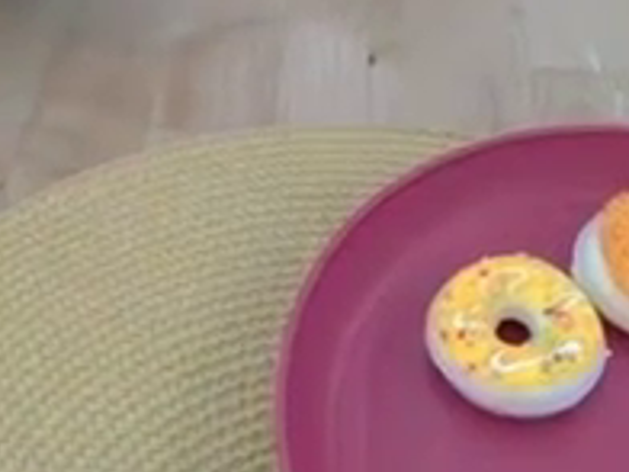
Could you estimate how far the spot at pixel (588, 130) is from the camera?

33.8 cm

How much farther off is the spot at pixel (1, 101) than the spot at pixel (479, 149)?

5.9 cm

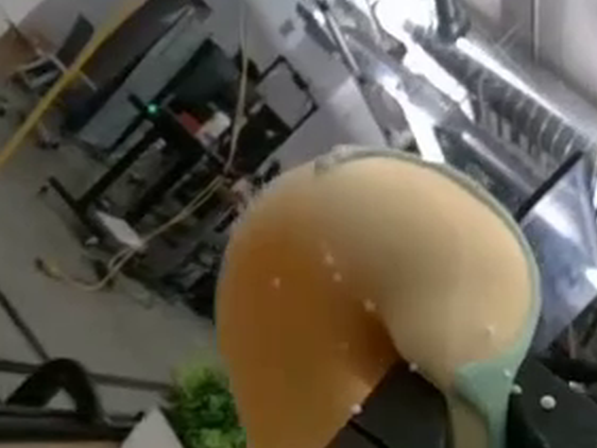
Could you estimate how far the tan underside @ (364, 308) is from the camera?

9.9 cm

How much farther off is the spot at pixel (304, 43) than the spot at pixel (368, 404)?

520.5 cm

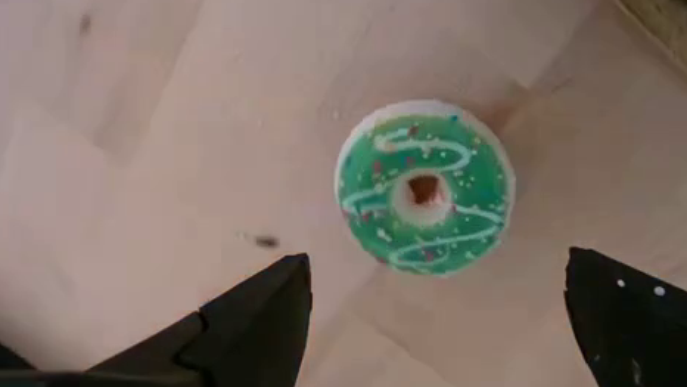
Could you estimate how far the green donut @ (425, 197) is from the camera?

13.1 cm

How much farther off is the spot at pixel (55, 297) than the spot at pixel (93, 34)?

4.6 cm

